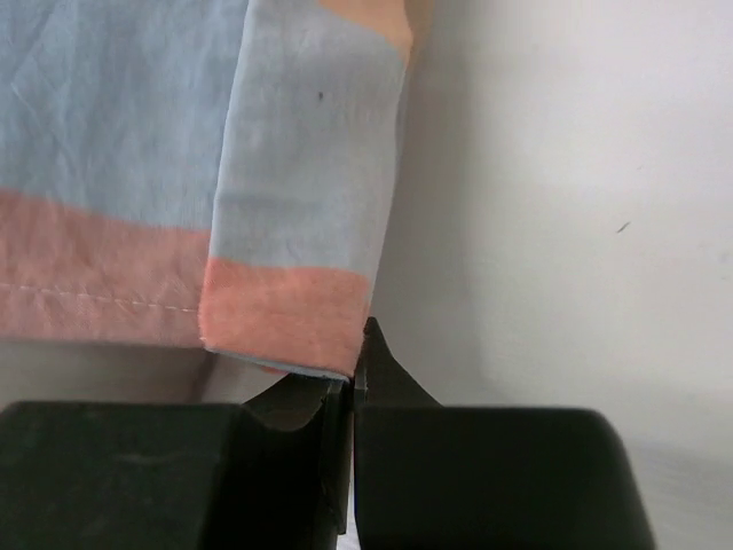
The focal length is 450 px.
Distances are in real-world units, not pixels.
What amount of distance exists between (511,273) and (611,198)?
6.7 cm

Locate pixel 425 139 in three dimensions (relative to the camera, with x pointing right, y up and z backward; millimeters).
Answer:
(31, 84, -285)

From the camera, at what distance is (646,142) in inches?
9.61

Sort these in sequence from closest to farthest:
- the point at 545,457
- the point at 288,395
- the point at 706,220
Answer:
the point at 545,457 → the point at 288,395 → the point at 706,220

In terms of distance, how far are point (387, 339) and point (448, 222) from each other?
77mm

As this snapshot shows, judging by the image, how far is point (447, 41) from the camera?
11.67 inches

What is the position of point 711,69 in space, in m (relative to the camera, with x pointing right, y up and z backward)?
(0.184, 0.111, -0.244)

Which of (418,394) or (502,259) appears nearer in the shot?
(418,394)

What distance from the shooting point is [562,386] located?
22.7 centimetres

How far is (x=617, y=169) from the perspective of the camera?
0.245 metres

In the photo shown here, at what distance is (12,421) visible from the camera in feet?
0.110

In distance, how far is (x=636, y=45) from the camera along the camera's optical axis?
0.259 meters

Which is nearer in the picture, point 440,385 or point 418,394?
point 418,394

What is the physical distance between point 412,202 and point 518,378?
11.9cm

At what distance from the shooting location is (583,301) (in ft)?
0.767

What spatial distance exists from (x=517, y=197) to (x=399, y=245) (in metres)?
0.074

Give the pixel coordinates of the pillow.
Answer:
(93, 369)

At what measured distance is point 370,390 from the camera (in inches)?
3.40
